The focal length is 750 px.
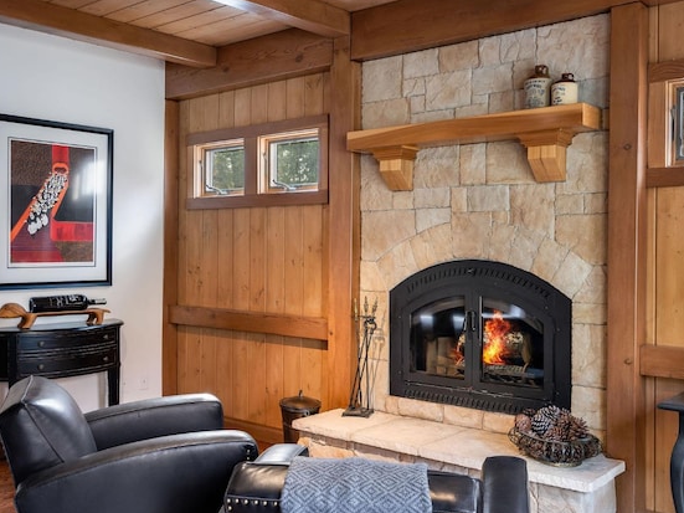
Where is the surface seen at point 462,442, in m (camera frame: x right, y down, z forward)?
(0.58, 0.90, 3.62)

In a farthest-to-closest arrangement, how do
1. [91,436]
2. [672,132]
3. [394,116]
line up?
[394,116], [672,132], [91,436]

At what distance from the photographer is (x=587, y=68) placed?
356 centimetres

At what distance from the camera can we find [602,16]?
11.5 feet

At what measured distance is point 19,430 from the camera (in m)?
2.45

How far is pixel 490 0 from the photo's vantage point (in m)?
3.82

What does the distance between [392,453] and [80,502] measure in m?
1.69

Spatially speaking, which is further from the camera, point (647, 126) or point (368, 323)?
point (368, 323)

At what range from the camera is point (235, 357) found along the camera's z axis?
17.4 feet

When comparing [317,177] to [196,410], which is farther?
[317,177]

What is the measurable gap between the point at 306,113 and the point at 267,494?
11.3 ft

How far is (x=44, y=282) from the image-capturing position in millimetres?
4914

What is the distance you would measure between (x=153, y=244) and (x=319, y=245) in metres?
1.49

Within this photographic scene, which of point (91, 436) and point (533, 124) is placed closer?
point (91, 436)

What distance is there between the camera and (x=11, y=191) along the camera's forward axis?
187 inches

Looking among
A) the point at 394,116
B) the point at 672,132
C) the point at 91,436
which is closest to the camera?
the point at 91,436

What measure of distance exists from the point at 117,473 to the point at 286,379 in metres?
2.48

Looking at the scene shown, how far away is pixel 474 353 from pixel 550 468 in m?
0.87

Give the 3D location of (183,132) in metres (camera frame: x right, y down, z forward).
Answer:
(-1.20, -0.94, 5.68)

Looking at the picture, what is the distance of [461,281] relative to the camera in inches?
157

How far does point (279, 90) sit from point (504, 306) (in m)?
2.21

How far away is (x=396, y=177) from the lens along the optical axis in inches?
165

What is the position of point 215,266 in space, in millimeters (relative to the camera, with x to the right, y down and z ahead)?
(-918, 72, 5443)
